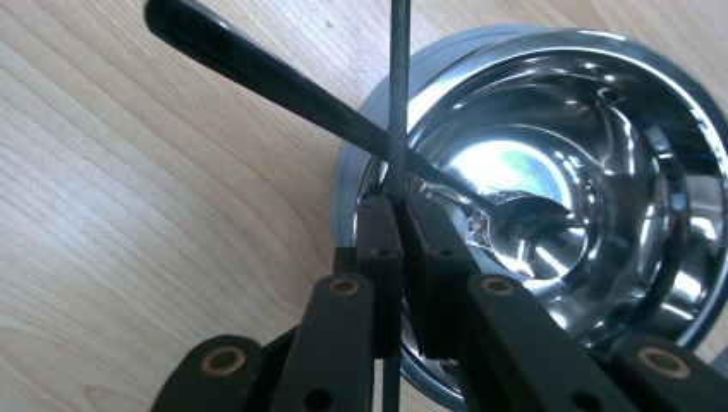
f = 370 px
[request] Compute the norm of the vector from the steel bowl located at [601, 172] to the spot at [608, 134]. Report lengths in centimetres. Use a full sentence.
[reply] distance from the steel bowl located at [601, 172] to the spot at [608, 134] is roughly 1.8cm
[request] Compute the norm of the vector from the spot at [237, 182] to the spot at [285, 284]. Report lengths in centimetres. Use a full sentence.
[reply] distance from the spot at [237, 182] to the spot at [285, 284] is roughly 5.1cm
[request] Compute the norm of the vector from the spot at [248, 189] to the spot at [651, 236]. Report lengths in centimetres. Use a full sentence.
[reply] distance from the spot at [248, 189] to the spot at [651, 236] is roughly 16.7cm
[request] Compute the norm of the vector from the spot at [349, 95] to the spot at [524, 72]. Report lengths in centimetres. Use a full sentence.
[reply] distance from the spot at [349, 95] to the spot at [524, 72] is roughly 7.1cm
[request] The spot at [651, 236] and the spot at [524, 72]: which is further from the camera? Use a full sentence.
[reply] Of the two, the spot at [651, 236] and the spot at [524, 72], the farther is the spot at [651, 236].
